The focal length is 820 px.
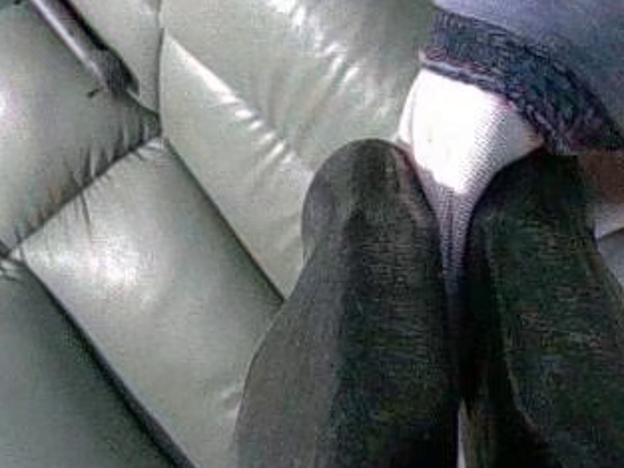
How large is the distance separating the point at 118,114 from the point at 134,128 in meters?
0.027

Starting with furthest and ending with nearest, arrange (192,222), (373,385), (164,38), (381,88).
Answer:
(192,222), (164,38), (381,88), (373,385)

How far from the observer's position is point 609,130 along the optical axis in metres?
0.076

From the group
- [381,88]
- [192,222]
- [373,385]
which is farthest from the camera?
[192,222]

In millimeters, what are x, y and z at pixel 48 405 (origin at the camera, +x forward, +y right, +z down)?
(1032, -318, 205)

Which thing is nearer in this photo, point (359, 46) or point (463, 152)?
point (463, 152)

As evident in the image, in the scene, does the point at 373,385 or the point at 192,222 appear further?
the point at 192,222

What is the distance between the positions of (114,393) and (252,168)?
0.414 m

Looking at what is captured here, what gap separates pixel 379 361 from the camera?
2.41 inches

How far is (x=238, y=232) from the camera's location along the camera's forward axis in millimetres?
983

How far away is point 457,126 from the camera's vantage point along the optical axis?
0.249 ft

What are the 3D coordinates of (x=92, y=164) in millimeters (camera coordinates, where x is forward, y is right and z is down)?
(1058, -283, -93)

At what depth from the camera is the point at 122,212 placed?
3.398 ft

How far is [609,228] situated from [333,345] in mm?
46

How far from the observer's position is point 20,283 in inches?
42.69

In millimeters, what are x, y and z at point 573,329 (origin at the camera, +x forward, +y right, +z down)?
(62, 20, 7)

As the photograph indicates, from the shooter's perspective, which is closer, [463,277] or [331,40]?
[463,277]

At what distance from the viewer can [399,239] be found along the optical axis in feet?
0.229

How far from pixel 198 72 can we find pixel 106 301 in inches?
14.55

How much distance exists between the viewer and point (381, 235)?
0.070m

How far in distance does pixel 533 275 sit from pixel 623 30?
0.088 ft

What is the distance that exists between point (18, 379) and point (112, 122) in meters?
0.335

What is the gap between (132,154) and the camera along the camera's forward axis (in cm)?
105.6
